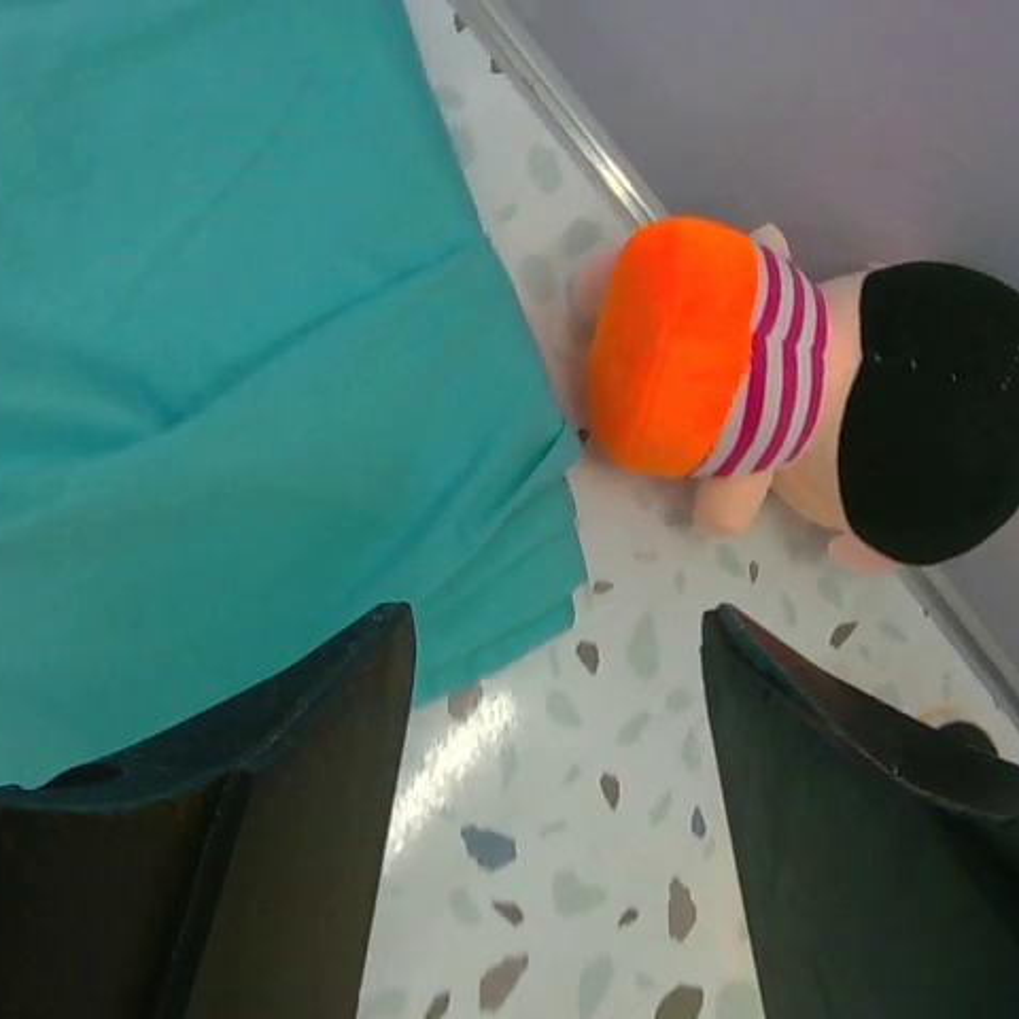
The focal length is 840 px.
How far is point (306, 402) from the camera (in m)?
0.23
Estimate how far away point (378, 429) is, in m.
0.24
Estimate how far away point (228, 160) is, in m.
0.23
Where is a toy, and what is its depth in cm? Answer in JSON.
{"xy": [873, 398], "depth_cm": 28.4}
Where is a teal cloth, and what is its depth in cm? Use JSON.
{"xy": [209, 391], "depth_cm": 21.6}
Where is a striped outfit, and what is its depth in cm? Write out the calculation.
Pixel: (780, 402)
Endpoints: (749, 471), (806, 276)
Size in pixels = √((806 − 749)² + (471 − 276)²) = 203 px
Actual size ≈ 7.0 cm
Depth = focal length × actual size / size in pixels = 840 × 7.0 / 203 = 29.0 cm
